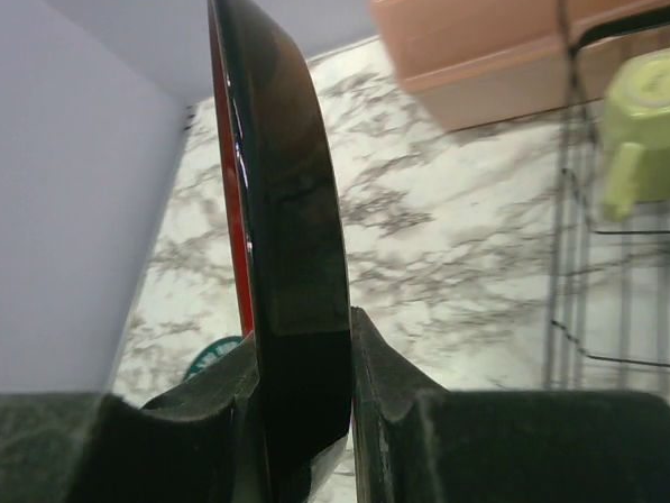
How much extra distance from the camera does point (218, 348) have compared with point (640, 190) in centimetres? Round it. Tell me briefly.
Answer:
Something like 25 cm.
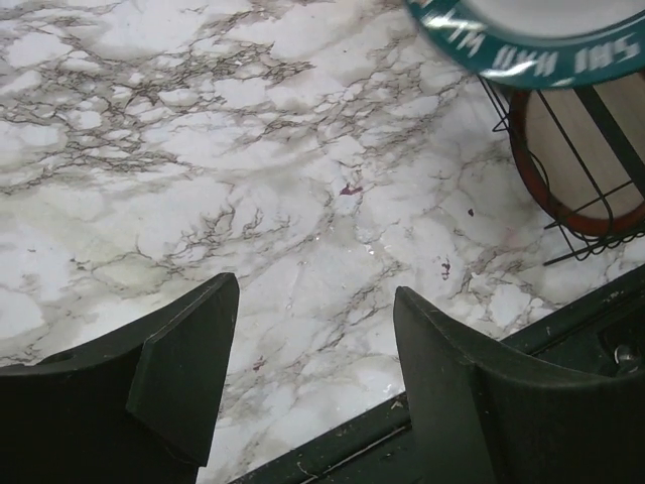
How much extra distance from the camera does point (393, 206) have compared with point (172, 206) in centimetres? Round it. Tell me briefly.
Answer:
Something like 6 cm.
